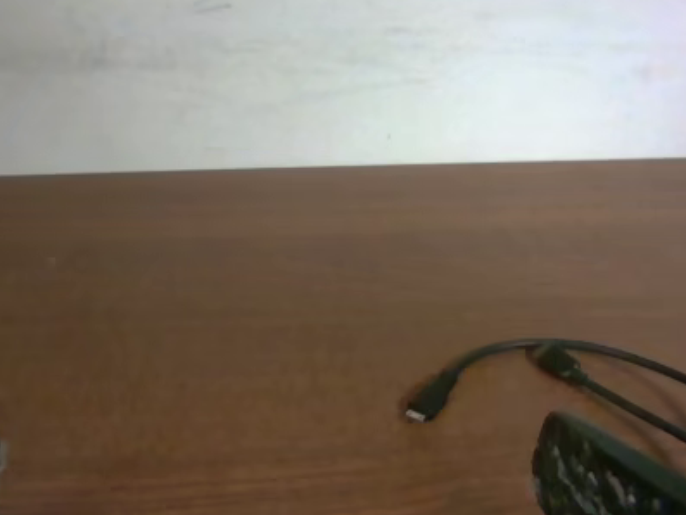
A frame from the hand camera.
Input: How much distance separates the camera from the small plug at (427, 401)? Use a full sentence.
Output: The small plug at (427, 401) has a depth from the camera of 324 mm.
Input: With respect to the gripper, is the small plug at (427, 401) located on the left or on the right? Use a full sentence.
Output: Relative to my fingers, the small plug at (427, 401) is on my right.
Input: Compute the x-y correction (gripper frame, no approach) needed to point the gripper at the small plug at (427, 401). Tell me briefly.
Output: Shift 87 mm to the right and 156 mm down.
